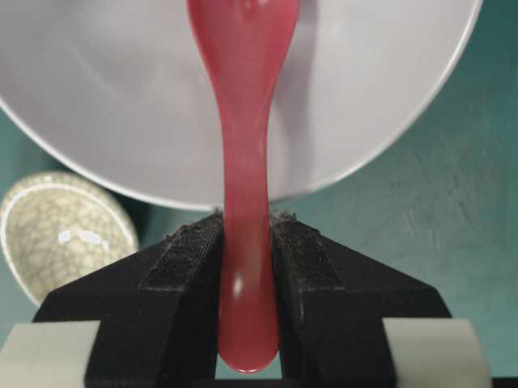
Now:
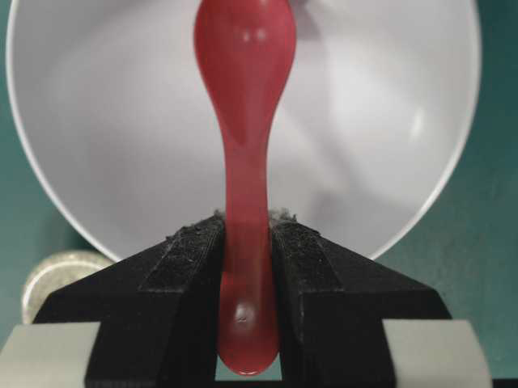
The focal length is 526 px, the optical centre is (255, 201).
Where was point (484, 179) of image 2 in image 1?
[506, 68]
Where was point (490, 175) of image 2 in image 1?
[514, 63]
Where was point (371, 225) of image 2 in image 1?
[372, 116]
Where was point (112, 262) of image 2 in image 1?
[89, 182]
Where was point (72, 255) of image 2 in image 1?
[46, 177]
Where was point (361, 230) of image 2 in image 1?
[361, 123]
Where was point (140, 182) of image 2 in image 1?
[107, 84]
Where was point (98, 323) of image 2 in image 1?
on the gripper
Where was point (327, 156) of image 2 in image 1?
[321, 44]
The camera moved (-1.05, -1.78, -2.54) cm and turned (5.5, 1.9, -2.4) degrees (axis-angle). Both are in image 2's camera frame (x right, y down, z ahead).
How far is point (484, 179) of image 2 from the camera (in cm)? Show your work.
Same point in image 1: (506, 68)
Lens distortion: small
With the camera's turn undone = (506, 68) rotated by (-5.5, -1.9, 2.4) degrees = (485, 132)
Shift in y = 132 - 179 = -47 px
Pixels from centre = 132 - 201 = -69 px
Depth = (focal length · move down - pixels from centre · move ahead) / shift = (526 · (-1.78) - (-69) · (-2.54)) / (-47) = (-936.28 - 175.26) / (-47) = -1111.54 / (-47) = 23.6 cm
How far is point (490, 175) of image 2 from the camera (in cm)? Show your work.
Same point in image 1: (514, 63)
Lens distortion: small
With the camera's turn undone = (514, 63) rotated by (-5.5, -1.9, 2.4) degrees = (492, 128)
Shift in y = 128 - 175 = -47 px
Pixels from centre = 128 - 201 = -73 px
Depth = (focal length · move down - pixels from centre · move ahead) / shift = (526 · (-1.78) - (-73) · (-2.54)) / (-47) = (-936.28 - 185.42) / (-47) = -1121.7 / (-47) = 23.9 cm
